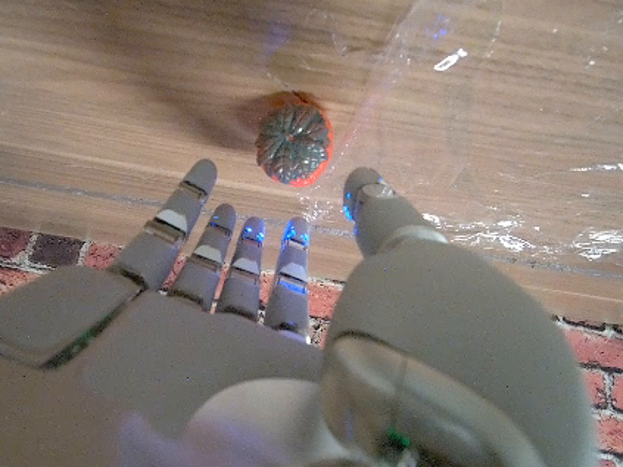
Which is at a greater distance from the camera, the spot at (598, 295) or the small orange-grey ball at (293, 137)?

The spot at (598, 295)

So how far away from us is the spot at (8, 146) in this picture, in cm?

24.1 centimeters

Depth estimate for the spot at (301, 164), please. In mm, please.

166 millimeters

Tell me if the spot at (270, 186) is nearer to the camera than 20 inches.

Yes

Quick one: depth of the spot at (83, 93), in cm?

17.6 centimeters

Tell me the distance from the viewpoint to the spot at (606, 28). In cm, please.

13.4 centimeters

